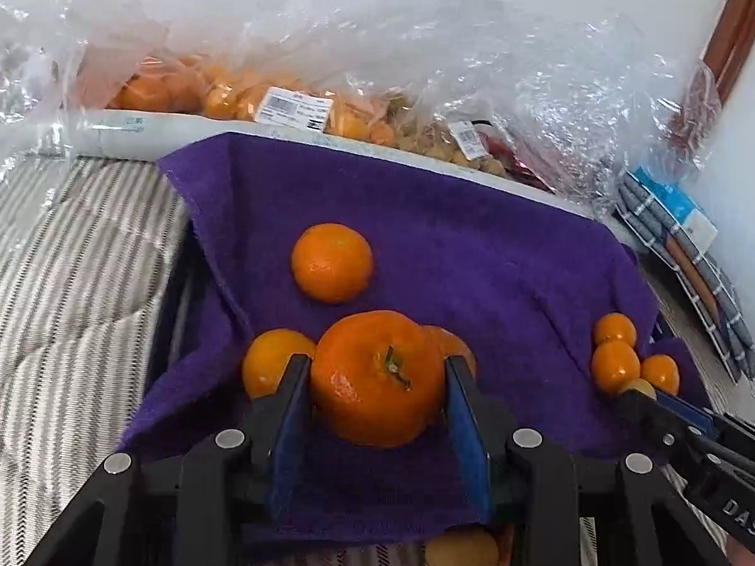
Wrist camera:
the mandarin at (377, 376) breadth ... 3.9 cm.
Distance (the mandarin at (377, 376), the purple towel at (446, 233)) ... 17.6 cm.
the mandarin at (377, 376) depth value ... 10.1 cm.
